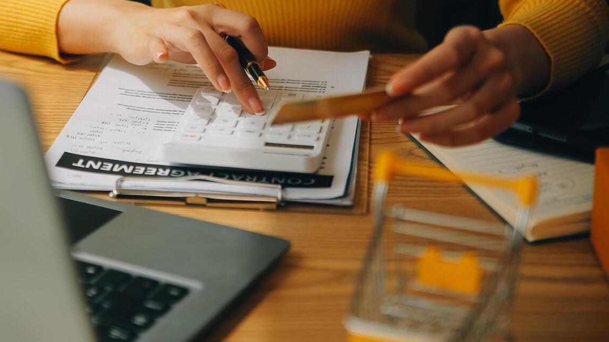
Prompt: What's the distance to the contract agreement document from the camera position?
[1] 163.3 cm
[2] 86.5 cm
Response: 2

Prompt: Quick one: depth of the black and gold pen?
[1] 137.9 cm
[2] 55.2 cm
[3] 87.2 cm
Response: 3

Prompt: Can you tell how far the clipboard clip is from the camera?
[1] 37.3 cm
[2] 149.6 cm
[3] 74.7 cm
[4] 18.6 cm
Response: 3

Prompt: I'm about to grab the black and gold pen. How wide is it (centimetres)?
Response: 1.3 cm.

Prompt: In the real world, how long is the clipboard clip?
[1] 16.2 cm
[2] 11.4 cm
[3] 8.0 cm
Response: 2

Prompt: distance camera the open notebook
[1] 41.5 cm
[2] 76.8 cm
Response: 2

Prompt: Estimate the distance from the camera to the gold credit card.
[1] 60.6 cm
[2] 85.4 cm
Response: 1

